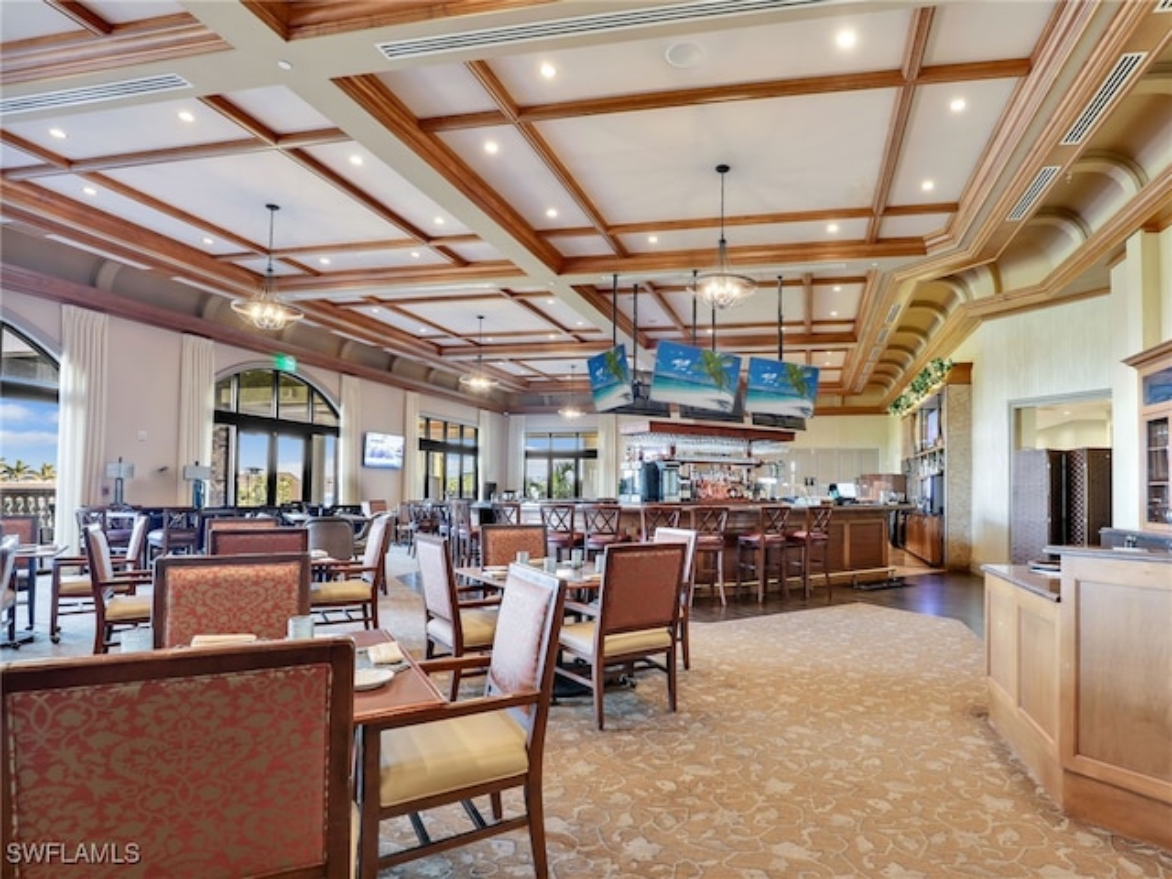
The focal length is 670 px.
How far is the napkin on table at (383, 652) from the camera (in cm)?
229.7
